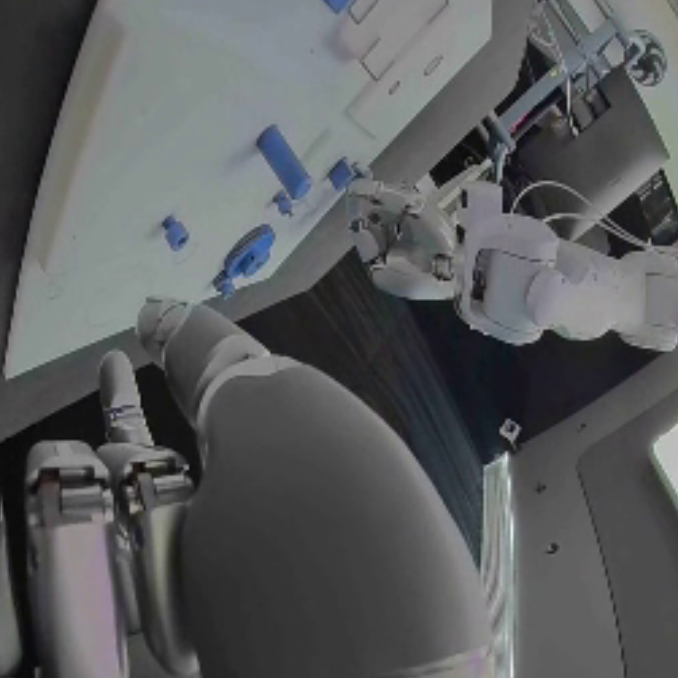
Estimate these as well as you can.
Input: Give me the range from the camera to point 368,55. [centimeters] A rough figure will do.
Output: Looks like 20 centimeters.
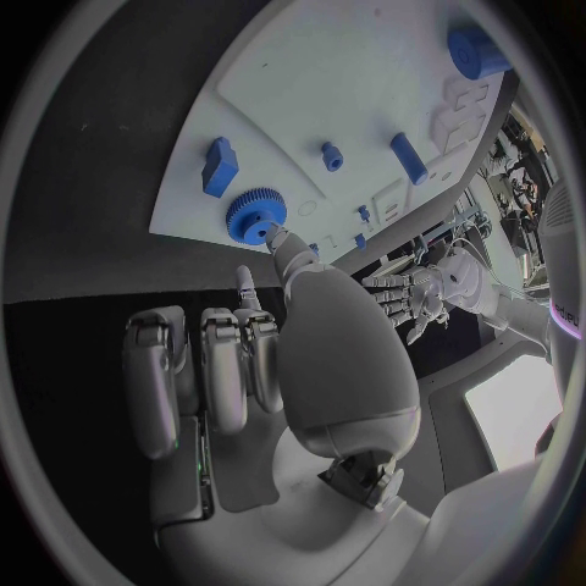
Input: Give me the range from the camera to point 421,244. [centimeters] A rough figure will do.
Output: Looks like 114 centimeters.
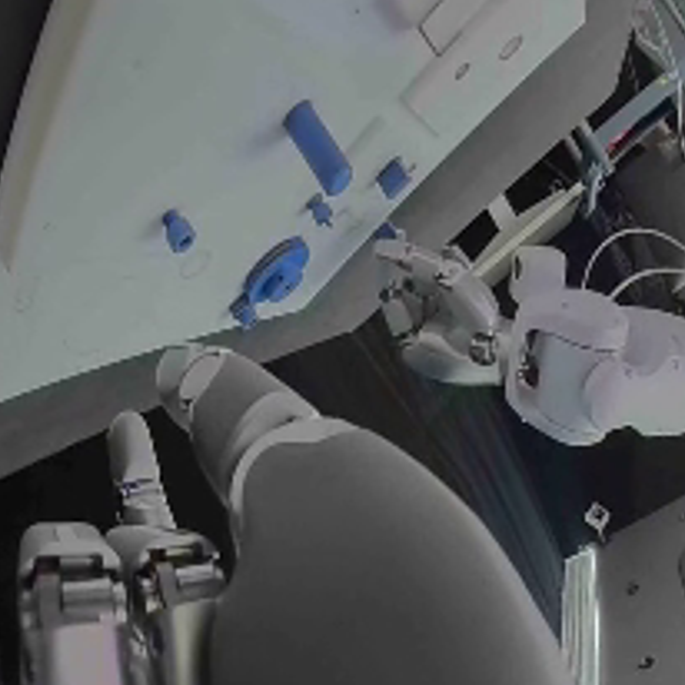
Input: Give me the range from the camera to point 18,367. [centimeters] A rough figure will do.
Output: Looks like 21 centimeters.
